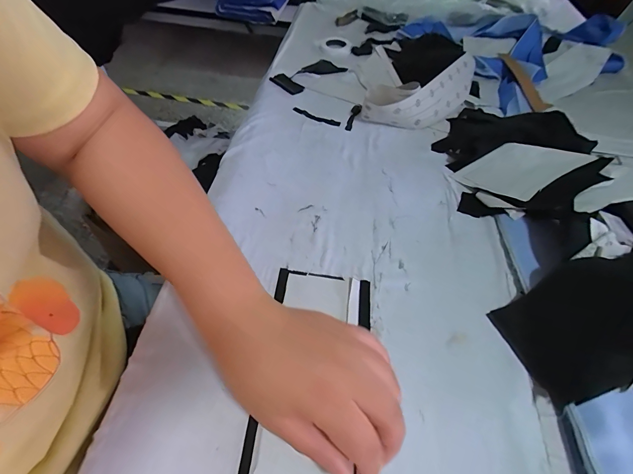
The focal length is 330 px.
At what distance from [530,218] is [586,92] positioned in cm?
40.2

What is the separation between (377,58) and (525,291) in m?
0.43

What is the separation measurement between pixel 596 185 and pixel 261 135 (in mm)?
400

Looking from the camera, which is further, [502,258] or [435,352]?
[502,258]

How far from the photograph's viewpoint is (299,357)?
197 millimetres

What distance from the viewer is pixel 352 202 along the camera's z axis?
392 mm

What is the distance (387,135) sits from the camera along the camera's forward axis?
18.81 inches

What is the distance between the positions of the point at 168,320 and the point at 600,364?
1.152 feet

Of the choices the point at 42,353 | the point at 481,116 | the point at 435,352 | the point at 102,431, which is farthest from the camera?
the point at 481,116

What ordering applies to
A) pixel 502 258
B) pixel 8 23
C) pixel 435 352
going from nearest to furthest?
pixel 8 23 < pixel 435 352 < pixel 502 258

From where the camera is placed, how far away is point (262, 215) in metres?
0.37

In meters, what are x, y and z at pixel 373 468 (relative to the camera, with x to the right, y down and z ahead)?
(0.033, 0.133, 0.189)

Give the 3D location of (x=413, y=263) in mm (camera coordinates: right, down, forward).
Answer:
(99, 27, 340)

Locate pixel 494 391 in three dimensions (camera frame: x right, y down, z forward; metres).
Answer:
(0.144, 0.125, 0.267)

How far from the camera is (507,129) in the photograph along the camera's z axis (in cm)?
43.6

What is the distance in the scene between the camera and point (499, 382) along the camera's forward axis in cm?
27.2

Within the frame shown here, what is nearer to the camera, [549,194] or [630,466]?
[630,466]

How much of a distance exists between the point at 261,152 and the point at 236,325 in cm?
29.1

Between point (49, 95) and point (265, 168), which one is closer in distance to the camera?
point (49, 95)

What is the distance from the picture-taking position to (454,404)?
0.26m

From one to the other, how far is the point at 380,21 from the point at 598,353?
0.73 metres

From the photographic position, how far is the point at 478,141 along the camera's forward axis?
41.2cm

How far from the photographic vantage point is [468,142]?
42.6cm
